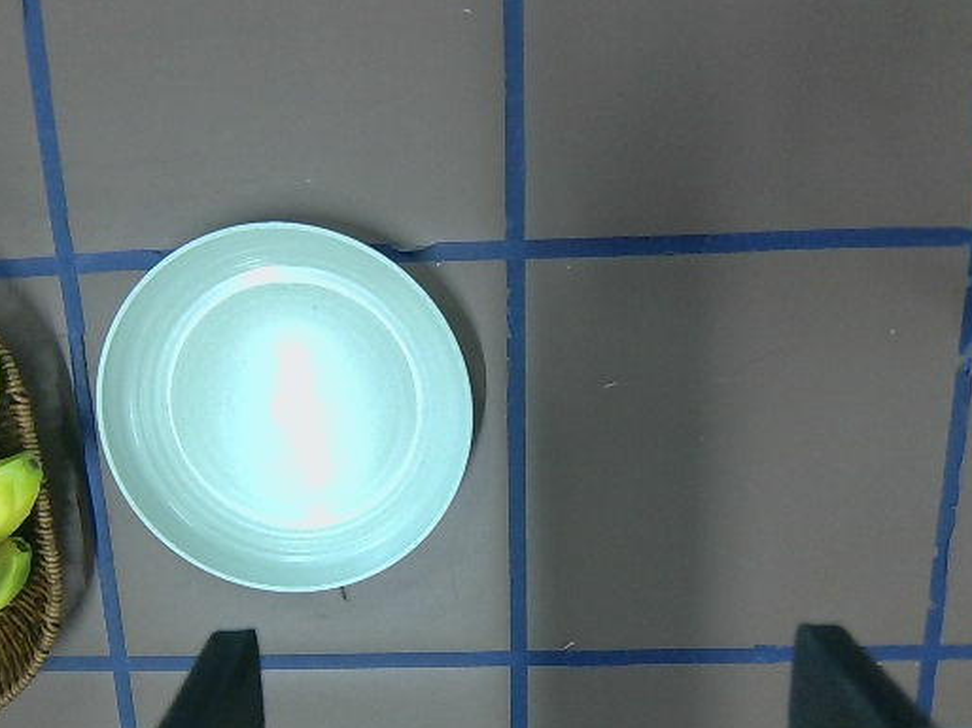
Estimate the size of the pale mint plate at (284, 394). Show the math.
Real size: about 19.4 cm
Opposite edges: (97, 407), (469, 407)
Size in the image = 469 - 97 = 372 px
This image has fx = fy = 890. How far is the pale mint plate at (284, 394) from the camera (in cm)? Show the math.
Depth = focal length * real size / size in the image = 890 * 19.4 / 372 = 46.4 cm
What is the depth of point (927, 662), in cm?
51.3
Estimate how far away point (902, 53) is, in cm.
43.0
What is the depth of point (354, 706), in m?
0.529
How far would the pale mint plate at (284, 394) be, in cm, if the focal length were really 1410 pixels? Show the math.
Depth = focal length * real size / size in the image = 1410 * 19.4 / 372 = 73.5 cm
